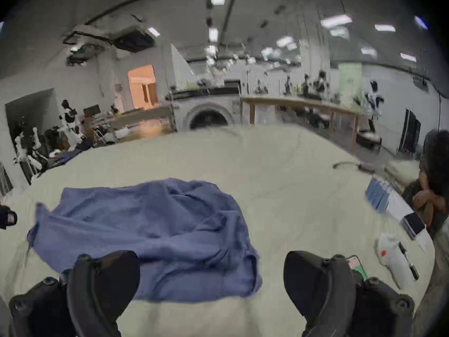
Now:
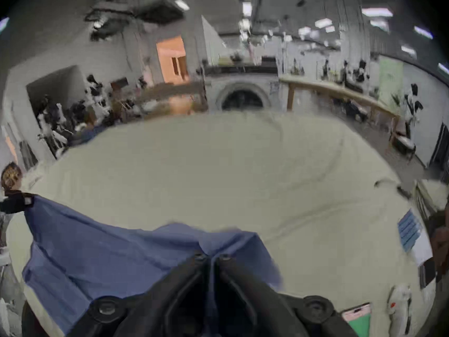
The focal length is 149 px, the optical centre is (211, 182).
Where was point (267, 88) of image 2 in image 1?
[231, 108]
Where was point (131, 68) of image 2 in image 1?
[104, 95]
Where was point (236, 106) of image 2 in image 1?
[203, 126]
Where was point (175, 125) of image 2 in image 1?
[148, 144]
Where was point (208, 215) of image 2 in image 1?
hidden
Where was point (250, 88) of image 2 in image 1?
[215, 109]
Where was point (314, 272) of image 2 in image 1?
[288, 235]
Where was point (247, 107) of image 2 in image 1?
[212, 125]
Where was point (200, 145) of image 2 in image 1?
[171, 156]
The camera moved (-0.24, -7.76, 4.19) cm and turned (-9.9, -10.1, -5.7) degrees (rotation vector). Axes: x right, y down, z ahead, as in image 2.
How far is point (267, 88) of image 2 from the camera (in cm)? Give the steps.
Same point in image 1: (231, 108)
Lens distortion: too large to triangulate
Estimated depth ~ 95.4 cm
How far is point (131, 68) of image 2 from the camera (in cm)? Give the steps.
Same point in image 1: (104, 95)
Lens distortion: too large to triangulate
Estimated depth ~ 404.0 cm
